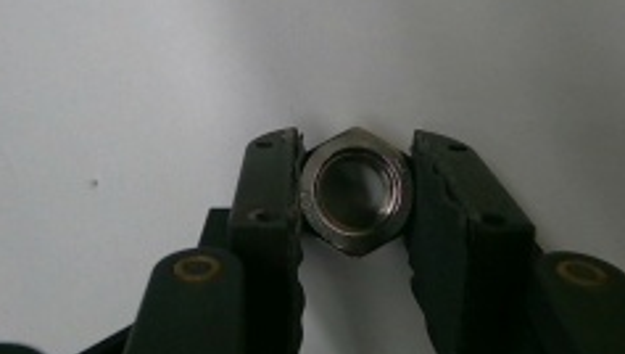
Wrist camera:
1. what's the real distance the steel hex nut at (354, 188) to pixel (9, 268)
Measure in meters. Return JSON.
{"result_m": 0.072}
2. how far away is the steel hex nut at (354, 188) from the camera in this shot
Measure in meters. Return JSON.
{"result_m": 0.094}
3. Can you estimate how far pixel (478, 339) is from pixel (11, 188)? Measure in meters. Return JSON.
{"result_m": 0.094}
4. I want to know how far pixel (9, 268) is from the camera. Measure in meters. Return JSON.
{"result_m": 0.114}
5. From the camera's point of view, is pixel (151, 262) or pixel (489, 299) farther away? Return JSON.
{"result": "pixel (151, 262)"}
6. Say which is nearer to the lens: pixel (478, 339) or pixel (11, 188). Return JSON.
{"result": "pixel (478, 339)"}
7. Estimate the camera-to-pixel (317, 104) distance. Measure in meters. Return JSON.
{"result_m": 0.115}
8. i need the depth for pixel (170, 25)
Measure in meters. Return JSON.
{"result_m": 0.118}
